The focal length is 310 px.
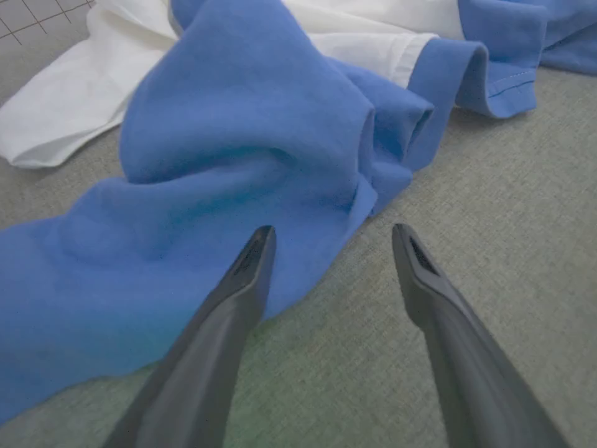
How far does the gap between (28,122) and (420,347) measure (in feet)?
0.76

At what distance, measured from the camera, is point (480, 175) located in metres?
0.16

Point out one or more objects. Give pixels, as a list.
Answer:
- blue cloth [224, 155]

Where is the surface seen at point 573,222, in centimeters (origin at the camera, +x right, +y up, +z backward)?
(14.2, 0.1, -14.6)

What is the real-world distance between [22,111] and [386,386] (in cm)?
23.6

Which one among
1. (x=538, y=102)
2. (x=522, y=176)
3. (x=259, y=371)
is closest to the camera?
(x=259, y=371)

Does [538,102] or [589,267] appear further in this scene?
[538,102]

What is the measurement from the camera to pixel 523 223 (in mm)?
145

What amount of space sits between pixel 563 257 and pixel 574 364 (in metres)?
0.05

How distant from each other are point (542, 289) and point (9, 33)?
902 mm

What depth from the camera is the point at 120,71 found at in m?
0.20

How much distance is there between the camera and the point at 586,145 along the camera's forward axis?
0.552ft

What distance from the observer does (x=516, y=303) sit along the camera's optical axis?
12.8 centimetres

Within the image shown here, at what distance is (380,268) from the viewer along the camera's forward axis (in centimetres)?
13.2

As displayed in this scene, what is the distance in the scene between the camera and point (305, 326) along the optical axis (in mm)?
121

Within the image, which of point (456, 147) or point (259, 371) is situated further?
point (456, 147)

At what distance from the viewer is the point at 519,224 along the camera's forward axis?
0.474 ft

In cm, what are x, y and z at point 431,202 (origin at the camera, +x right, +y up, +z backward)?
(6.6, 1.1, -14.7)
